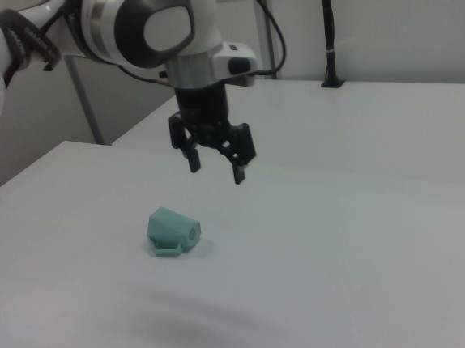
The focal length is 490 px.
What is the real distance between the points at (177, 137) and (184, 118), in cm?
7.9
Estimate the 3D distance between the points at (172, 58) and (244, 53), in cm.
10.3
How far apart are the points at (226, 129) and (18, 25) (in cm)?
30.1
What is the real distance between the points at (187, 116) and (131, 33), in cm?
17.8
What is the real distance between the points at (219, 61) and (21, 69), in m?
0.25
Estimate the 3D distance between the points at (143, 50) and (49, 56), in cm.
13.2
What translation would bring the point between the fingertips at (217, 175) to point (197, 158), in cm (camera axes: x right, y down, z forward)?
-3.5, -2.9, 1.4
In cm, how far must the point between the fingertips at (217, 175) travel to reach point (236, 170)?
5.7
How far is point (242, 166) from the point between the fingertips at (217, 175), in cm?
6.1
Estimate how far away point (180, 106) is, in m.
0.72
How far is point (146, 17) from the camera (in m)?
0.56
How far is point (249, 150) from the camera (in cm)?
75.6
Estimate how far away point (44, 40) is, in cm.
59.8
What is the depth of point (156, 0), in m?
0.57
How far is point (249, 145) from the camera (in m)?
0.75
